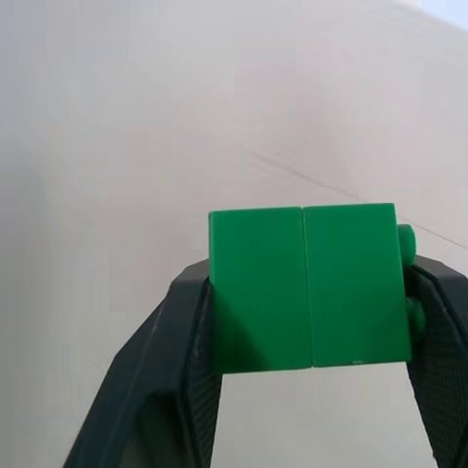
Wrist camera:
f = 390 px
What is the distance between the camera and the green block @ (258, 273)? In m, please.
0.078m.

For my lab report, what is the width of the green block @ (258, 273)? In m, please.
0.019m.

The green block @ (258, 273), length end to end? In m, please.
0.032m.

